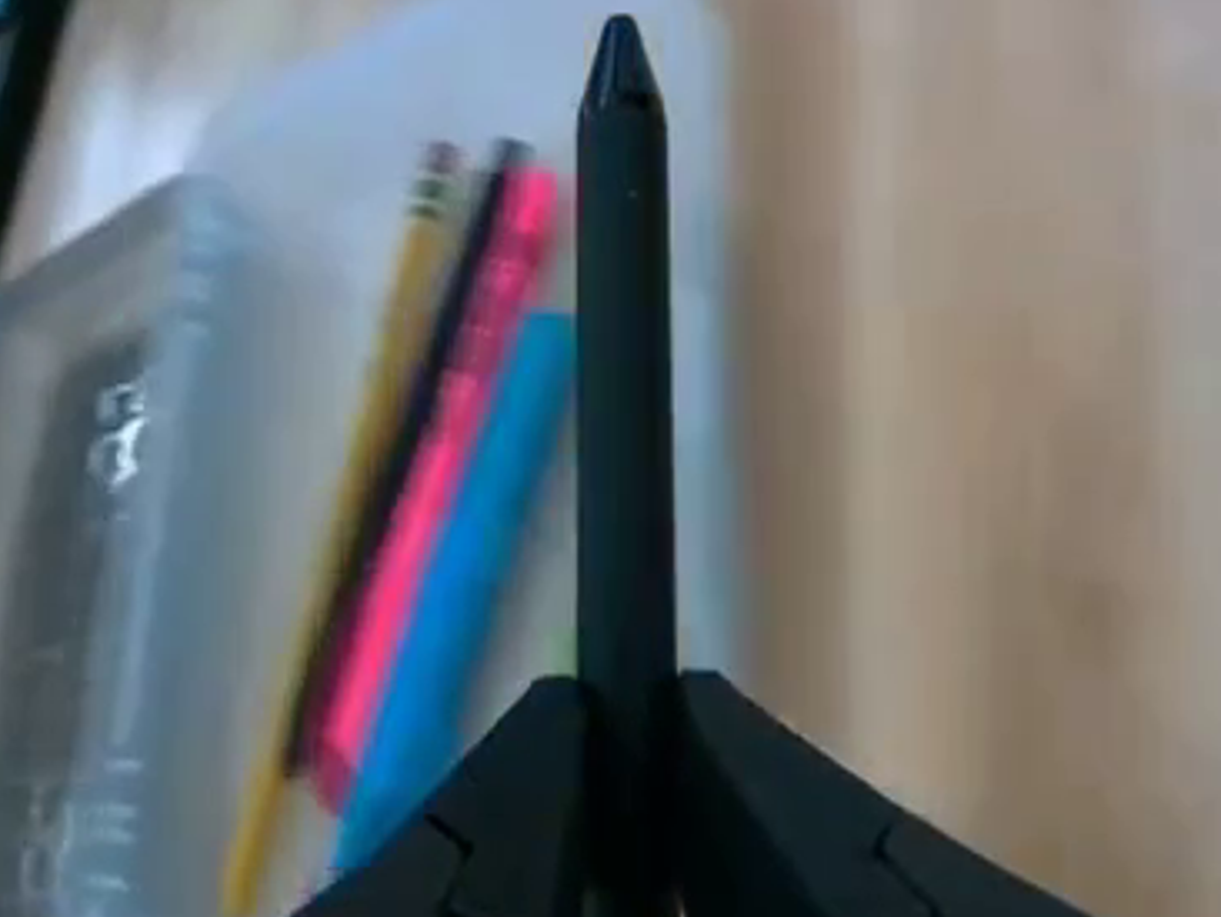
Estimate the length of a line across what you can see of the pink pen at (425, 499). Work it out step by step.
Physical size ≈ 13.4 cm
Edge pixels: (320, 793), (544, 172)
Size in pixels = √((544 − 320)² + (793 − 172)²) = 660 px
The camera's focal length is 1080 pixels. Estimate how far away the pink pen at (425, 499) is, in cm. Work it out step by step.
Depth = focal length × physical size / size in pixels = 1080 × 13.4 / 660 = 21.9 cm
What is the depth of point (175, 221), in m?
0.258
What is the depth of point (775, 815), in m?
0.075
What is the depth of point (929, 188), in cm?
18.3
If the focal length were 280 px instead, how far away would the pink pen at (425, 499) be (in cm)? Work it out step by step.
Depth = focal length × physical size / size in pixels = 280 × 13.4 / 660 = 5.7 cm
